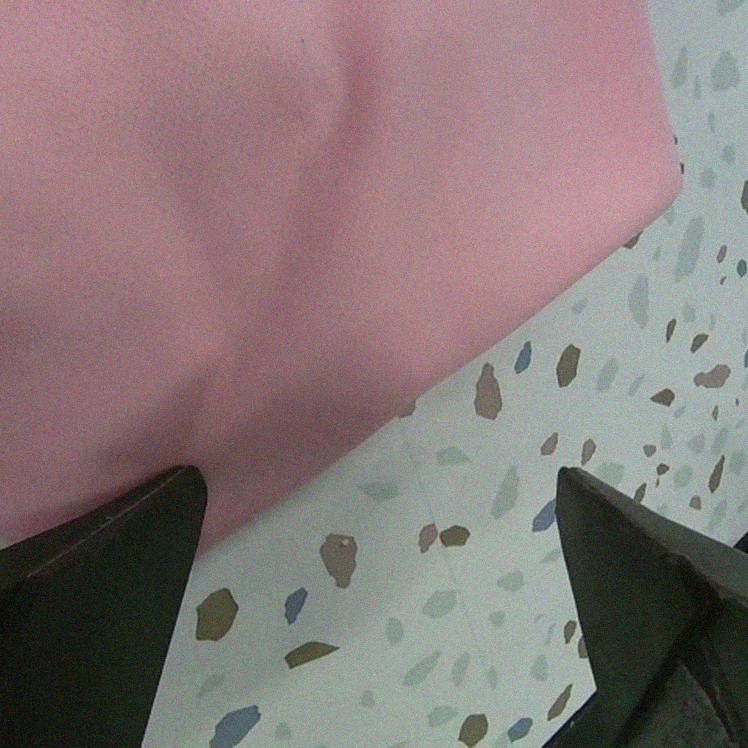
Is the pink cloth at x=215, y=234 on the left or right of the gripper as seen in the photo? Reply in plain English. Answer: For the pink cloth at x=215, y=234, it's left.
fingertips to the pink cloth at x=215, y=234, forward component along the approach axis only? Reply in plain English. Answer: It's 1.3 inches.
